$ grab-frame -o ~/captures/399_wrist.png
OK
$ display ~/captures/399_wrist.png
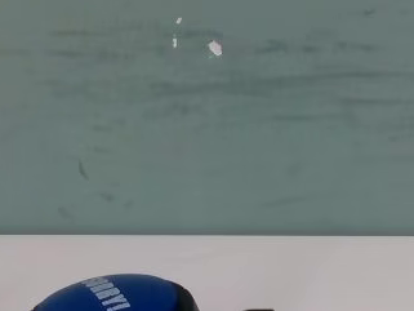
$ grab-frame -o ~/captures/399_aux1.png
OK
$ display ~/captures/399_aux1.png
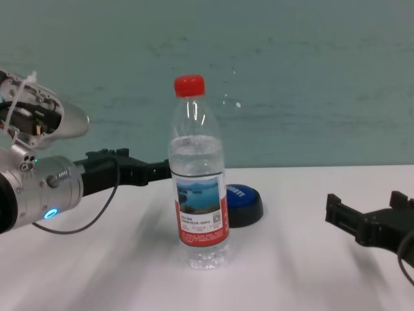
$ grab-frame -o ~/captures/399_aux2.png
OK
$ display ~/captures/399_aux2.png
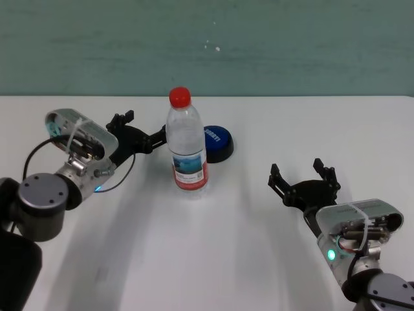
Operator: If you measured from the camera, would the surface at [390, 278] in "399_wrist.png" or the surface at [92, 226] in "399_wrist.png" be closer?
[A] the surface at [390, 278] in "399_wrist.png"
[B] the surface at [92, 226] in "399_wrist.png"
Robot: A
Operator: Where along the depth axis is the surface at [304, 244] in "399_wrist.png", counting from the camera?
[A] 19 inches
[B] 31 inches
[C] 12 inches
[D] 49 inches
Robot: A
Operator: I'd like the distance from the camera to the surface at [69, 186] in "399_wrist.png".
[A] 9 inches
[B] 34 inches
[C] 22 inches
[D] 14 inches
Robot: C
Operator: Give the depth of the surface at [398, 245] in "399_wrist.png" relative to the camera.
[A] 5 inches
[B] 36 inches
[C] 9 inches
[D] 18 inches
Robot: D
